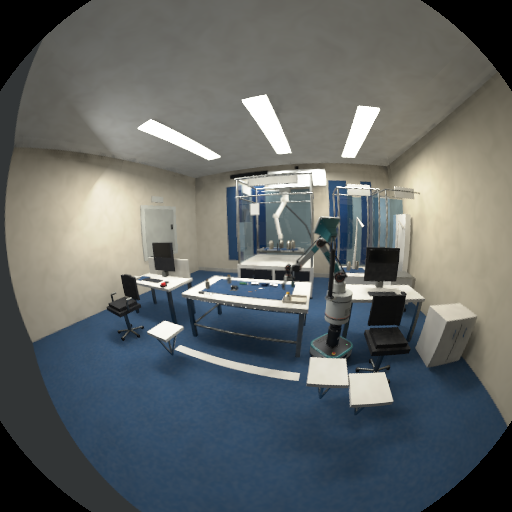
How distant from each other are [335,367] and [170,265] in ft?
10.18

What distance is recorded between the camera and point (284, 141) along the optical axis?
3.41 m

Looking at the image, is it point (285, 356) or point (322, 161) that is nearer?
point (285, 356)

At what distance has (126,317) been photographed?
234.9 cm

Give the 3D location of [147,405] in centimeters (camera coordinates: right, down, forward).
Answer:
(-108.7, 149.8, 117.2)

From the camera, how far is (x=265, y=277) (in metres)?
4.11

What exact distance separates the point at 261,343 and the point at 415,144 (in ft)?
16.14

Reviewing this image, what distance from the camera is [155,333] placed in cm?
182.0

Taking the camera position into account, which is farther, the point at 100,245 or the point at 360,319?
the point at 100,245

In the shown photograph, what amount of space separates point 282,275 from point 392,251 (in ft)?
7.70

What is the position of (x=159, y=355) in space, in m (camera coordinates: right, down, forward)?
(-1.317, 1.358, 2.009)

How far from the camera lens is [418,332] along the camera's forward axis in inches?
77.65

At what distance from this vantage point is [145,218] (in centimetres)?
422.1

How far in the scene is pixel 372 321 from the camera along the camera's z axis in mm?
1613

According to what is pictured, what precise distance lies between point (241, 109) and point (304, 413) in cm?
392.8

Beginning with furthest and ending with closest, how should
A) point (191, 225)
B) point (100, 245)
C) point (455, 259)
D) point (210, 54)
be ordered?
1. point (191, 225)
2. point (100, 245)
3. point (455, 259)
4. point (210, 54)

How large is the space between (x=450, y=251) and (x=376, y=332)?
6.905 feet

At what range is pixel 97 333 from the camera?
217.9 cm

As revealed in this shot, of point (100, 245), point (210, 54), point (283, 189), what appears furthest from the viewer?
point (283, 189)

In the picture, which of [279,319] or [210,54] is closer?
[210,54]

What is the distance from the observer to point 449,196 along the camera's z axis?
5.446 ft

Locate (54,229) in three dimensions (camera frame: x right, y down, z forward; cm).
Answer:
(-378.9, -49.8, 191.0)

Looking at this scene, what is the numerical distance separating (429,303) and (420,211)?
190.0cm
